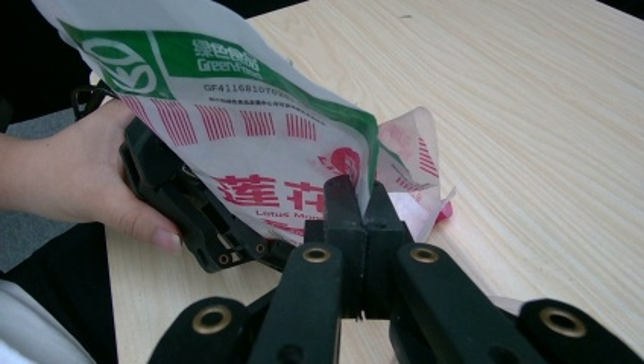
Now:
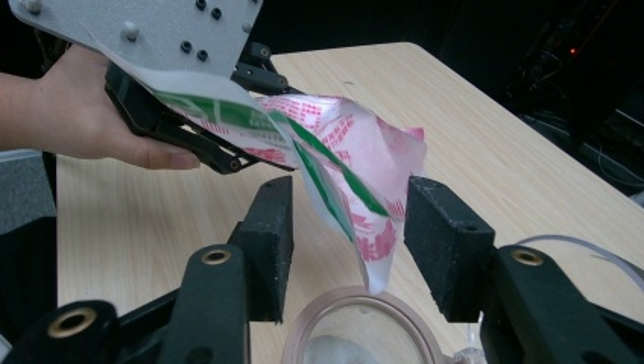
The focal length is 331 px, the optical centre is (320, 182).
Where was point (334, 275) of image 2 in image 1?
hidden
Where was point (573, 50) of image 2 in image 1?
out of view
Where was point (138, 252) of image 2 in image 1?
hidden
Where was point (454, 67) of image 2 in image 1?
out of view
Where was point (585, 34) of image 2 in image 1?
out of view
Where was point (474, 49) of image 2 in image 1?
out of view
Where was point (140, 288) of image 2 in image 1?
[194, 292]
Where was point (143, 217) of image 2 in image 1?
hidden
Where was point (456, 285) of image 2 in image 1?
on the gripper
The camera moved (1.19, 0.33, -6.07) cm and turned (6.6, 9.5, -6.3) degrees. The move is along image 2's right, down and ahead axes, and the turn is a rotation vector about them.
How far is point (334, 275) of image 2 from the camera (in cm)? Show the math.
Match in image 1: hidden, so can't triangulate
Depth by eye ≈ 28.5 cm
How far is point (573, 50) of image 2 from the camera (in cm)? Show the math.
Match in image 1: out of view, so can't triangulate
Depth by eye ≈ 156.7 cm
